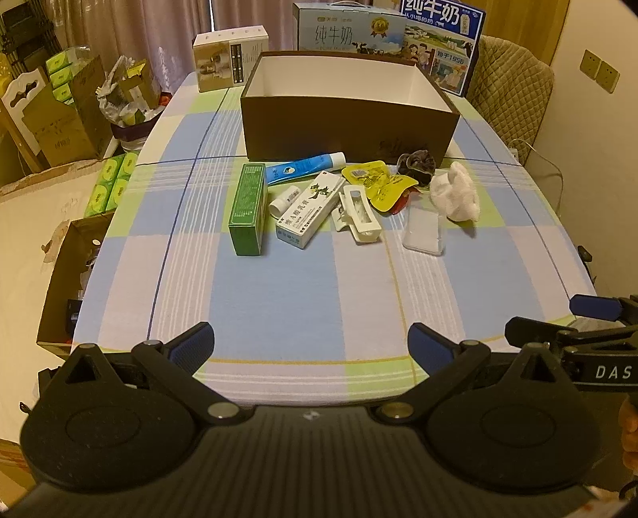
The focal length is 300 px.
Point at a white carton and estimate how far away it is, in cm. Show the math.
Location: (300, 222)
Opposite edges: (297, 197), (325, 218)
Size in the image = √((325 − 297)² + (218 − 197)²) = 35 px
Real size ≈ 4.6 cm
Distance = focal length × real size / size in the image = 300 × 4.6 / 35 = 39.4 cm
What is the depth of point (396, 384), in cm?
28.1
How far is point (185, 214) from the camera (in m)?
0.41
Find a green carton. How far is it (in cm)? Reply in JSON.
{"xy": [249, 204], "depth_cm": 34.3}
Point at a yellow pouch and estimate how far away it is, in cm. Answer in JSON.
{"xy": [384, 187], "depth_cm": 42.5}
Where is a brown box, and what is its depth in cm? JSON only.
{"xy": [366, 106], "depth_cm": 39.8}
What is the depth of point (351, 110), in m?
0.40
